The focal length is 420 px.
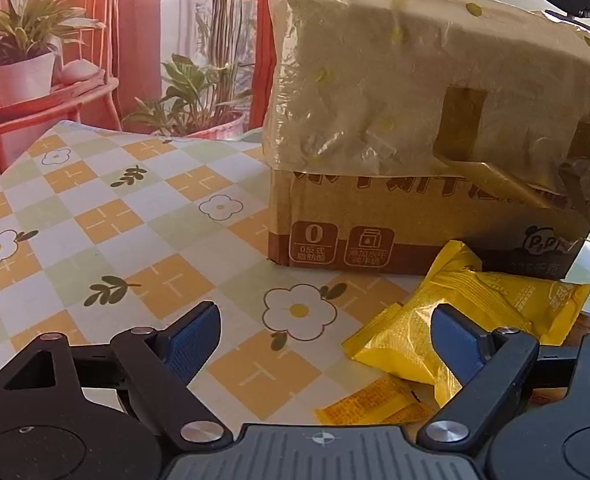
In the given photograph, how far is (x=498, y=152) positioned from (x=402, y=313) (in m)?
0.133

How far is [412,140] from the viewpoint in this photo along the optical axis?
26.3 cm

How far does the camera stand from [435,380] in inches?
8.88

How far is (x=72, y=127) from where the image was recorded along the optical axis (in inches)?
21.03

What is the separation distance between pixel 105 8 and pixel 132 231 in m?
0.599

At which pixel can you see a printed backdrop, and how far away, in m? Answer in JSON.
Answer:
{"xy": [27, 1], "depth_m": 0.551}

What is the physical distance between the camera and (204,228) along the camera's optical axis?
382 mm

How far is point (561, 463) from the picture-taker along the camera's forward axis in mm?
47

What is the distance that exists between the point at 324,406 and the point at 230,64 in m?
0.960

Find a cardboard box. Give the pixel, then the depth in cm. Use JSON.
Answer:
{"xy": [433, 146], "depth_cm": 26.5}

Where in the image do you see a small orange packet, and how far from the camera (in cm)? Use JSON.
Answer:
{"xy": [372, 408], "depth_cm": 24.6}

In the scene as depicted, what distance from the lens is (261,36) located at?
40.36 inches

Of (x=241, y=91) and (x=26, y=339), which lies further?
(x=241, y=91)

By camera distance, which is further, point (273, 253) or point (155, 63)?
point (155, 63)

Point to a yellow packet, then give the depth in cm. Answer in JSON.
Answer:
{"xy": [477, 302], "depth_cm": 22.4}

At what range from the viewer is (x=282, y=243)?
0.328m

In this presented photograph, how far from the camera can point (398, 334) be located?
0.249 m

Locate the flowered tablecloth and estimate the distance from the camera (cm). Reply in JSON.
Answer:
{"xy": [72, 235], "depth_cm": 35.5}

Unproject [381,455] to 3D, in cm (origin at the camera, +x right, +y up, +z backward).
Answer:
(1.3, -3.3, -5.6)

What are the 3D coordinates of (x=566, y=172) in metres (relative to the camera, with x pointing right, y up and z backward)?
(0.210, 0.050, -0.270)

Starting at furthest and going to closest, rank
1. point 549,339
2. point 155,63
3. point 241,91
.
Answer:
point 241,91
point 155,63
point 549,339

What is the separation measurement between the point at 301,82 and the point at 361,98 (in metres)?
0.039
